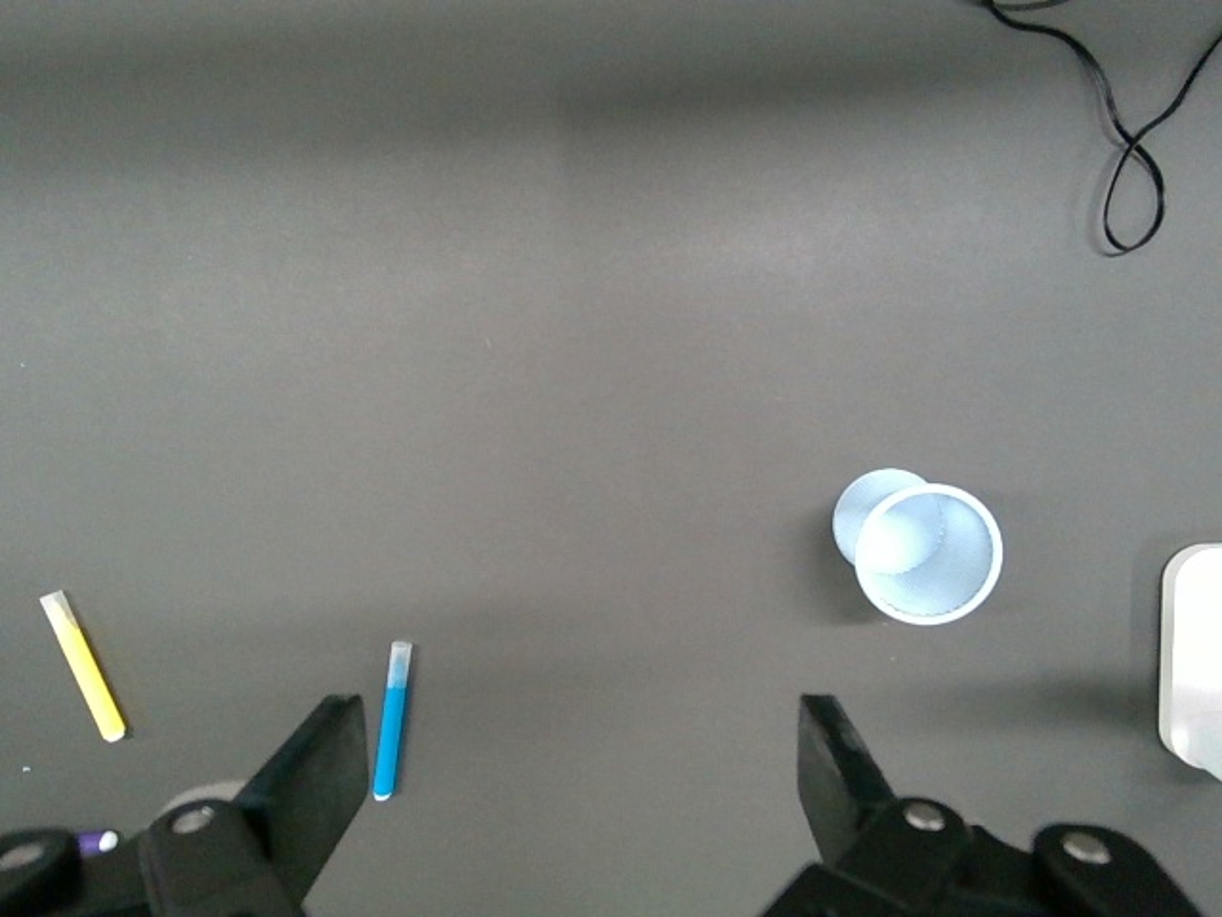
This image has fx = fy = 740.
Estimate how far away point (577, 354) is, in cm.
55.2
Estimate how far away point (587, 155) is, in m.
0.535
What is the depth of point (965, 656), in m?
0.562
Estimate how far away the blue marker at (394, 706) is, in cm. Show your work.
Physical span ≈ 13.1 cm
Endpoints: (383, 798), (403, 643)
Span in pixels = √((403 − 383)² + (798 − 643)²) = 156 px
Depth = focal length × physical span ÷ span in pixels = 740 × 13.1 ÷ 156 = 62.1 cm
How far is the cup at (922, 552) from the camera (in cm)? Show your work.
Physical span ≈ 11.8 cm
Endpoints: (833, 521), (997, 578)
Span in pixels = √((997 − 833)² + (578 − 521)²) = 174 px
Depth = focal length × physical span ÷ span in pixels = 740 × 11.8 ÷ 174 = 50.2 cm
